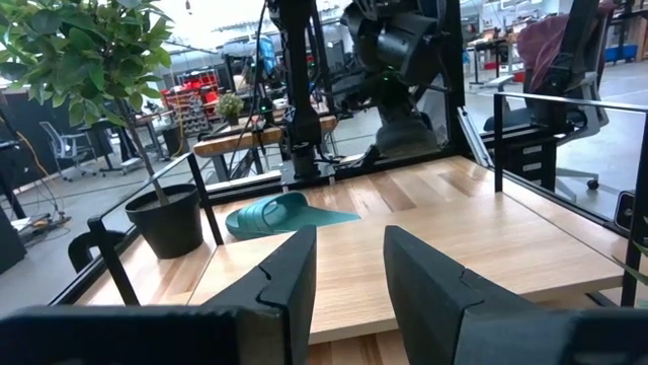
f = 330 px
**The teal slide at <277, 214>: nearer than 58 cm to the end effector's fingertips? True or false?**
True

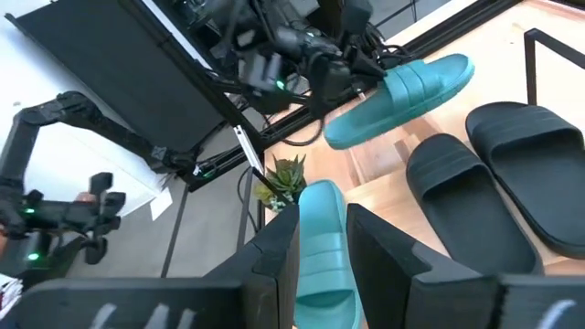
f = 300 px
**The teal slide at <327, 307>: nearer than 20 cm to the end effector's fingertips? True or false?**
False

